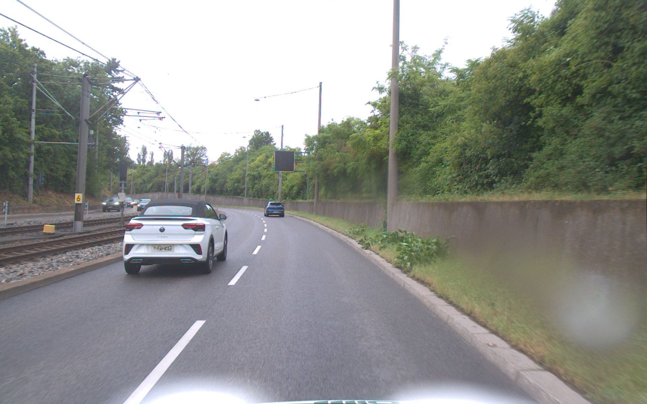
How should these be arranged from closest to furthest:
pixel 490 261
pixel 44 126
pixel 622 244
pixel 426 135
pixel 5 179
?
pixel 622 244 < pixel 490 261 < pixel 426 135 < pixel 5 179 < pixel 44 126

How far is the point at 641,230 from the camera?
19.3ft

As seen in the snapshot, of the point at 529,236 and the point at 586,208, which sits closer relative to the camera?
the point at 586,208

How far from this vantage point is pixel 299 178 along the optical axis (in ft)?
224

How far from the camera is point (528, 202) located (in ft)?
28.5

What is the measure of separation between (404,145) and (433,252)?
31.9 ft

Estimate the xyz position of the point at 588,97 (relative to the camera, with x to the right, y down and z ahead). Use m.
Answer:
(4.09, -1.52, 8.56)

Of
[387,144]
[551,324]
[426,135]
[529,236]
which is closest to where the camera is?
[551,324]

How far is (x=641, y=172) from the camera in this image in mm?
7827

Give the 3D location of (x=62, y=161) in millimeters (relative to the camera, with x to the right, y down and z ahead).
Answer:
(-26430, -3526, 54059)

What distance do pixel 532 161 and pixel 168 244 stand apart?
7.45m

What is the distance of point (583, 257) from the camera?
694cm

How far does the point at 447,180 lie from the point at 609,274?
36.8ft

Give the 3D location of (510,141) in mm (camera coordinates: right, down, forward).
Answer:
(3989, -1203, 11957)

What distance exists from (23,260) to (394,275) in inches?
341

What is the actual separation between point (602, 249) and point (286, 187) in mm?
68186

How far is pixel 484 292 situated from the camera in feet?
25.3

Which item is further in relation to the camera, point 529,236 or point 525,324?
point 529,236

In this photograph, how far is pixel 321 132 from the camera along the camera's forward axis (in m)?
48.7

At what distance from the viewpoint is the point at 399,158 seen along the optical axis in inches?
826

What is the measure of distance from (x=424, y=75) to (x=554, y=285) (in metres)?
15.7

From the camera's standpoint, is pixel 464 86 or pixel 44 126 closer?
pixel 464 86

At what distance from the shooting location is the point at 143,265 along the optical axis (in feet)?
33.4
